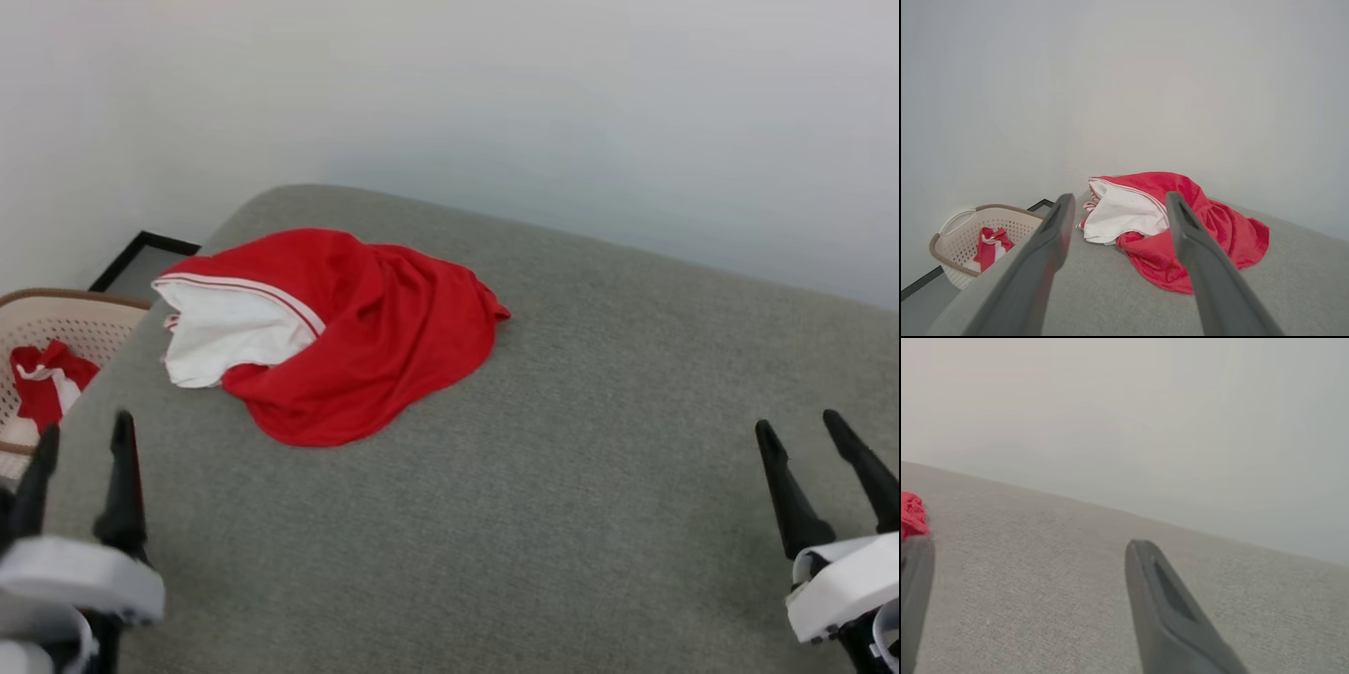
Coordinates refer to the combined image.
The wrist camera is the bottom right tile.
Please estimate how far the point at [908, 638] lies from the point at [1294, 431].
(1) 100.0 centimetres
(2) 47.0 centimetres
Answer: (2)
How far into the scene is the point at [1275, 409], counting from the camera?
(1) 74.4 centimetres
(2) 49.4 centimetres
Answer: (2)
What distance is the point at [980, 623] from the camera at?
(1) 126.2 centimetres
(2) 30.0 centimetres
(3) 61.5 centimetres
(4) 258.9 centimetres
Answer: (2)
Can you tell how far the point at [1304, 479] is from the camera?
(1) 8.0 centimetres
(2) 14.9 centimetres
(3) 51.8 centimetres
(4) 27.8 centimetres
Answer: (3)
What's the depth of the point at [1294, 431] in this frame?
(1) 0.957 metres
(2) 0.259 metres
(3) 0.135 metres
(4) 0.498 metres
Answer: (4)
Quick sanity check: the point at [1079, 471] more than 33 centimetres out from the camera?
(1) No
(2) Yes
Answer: (2)
